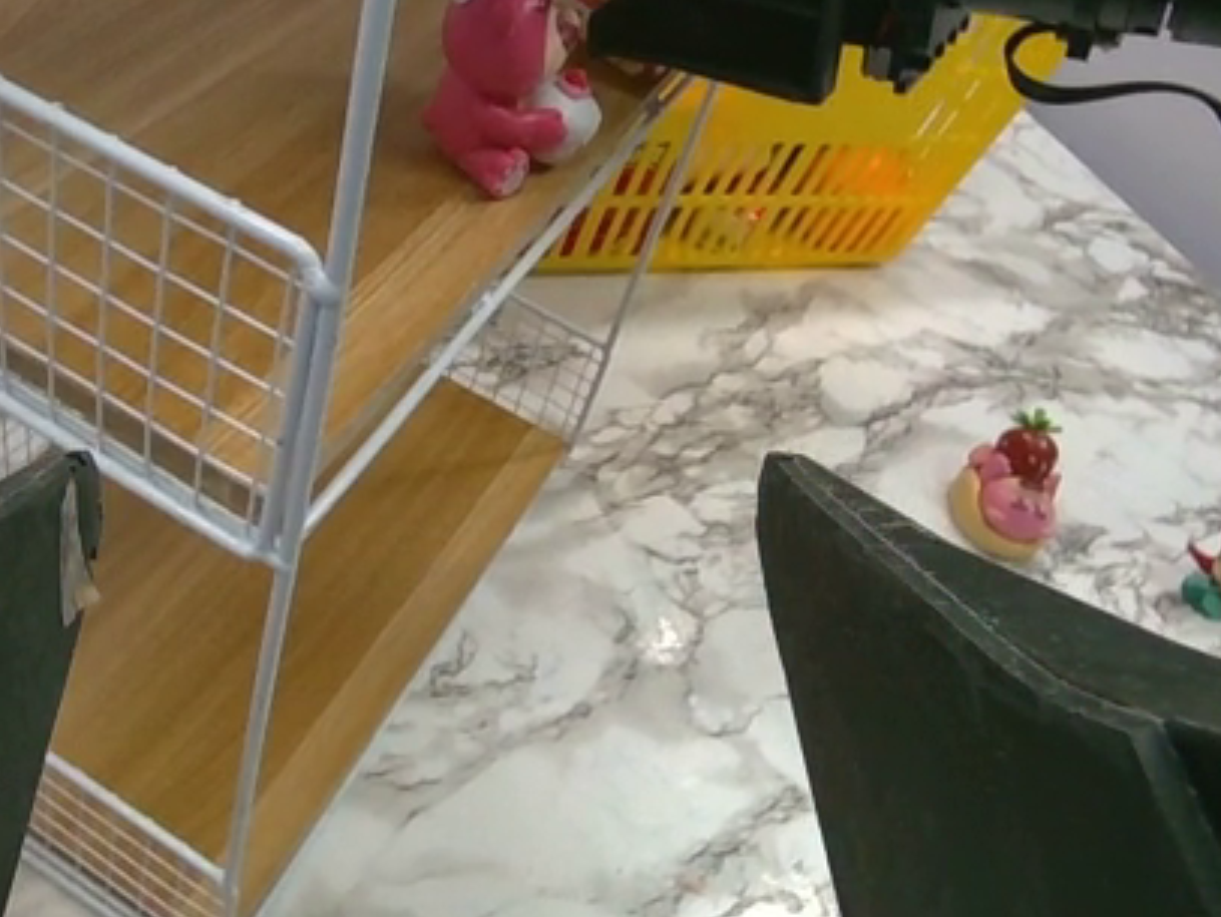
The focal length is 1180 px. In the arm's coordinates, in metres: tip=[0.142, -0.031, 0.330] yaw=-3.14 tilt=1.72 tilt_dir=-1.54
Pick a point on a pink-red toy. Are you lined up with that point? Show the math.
Pink-red toy: at (509, 112)
Going straight down, the gripper lands: below the picture
Offset right in the picture ≈ 0.026 m
Offset up in the picture ≈ 0.173 m
Picture right, in the arm's axes = (cos(yaw), sin(yaw)) = (cos(-3.14), sin(-3.14)) = (-1.000, -0.002)
Picture up, in the arm's axes = (-sin(yaw), cos(yaw)) = (0.002, -1.000)
Move = offset right × picture right + offset up × picture up = 0.026 × (-1.000, -0.002) + 0.173 × (0.002, -1.000) = (-0.026, -0.173) m
Goal = tip + move = (0.142, -0.031) + (-0.026, -0.173) = (0.116, -0.204) m
Length of the move = √((-0.026)² + (-0.173)²) = 0.175 m
Lined up (within 0.02 m)? 0.175 ≥ 0.02, so no
